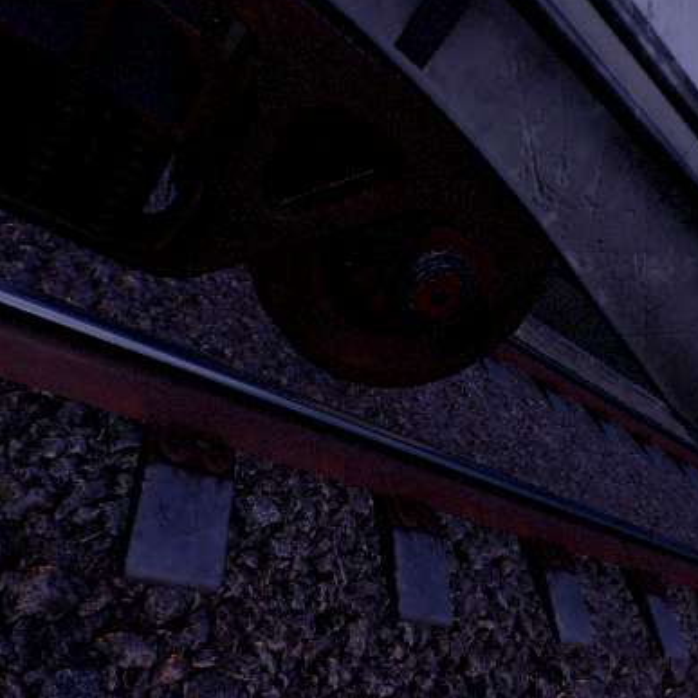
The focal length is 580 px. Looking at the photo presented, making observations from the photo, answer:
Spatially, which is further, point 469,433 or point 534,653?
point 469,433

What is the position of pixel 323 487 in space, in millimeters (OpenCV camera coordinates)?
(-72, 453, 1867)

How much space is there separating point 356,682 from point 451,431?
1.53 m

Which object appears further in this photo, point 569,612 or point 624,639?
point 624,639

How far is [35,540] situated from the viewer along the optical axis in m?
1.27

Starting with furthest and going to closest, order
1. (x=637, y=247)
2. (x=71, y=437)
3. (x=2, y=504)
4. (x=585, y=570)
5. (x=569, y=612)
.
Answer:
(x=585, y=570) → (x=569, y=612) → (x=637, y=247) → (x=71, y=437) → (x=2, y=504)

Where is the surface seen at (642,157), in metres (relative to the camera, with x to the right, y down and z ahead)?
(0.83, -0.54, 1.56)

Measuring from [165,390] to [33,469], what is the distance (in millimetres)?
355

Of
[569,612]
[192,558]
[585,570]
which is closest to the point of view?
[192,558]

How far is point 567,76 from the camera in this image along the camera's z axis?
1402 mm

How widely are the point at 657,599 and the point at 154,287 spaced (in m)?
2.62

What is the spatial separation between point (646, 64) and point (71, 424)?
1.61m

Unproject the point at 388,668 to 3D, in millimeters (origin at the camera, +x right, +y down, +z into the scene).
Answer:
(111, 869, 1517)

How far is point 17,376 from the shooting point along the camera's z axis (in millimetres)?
1461

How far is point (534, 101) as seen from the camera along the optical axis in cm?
142

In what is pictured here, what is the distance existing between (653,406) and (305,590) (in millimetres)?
9092

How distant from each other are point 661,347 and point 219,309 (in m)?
1.72

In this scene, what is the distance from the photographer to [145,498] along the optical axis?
141cm

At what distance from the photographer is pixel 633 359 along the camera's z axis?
6.49 feet

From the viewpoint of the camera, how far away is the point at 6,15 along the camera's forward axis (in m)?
1.21

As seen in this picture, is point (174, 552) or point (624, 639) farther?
point (624, 639)

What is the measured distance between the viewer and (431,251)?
5.44ft

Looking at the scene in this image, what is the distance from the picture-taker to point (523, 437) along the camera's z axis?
3.42 meters
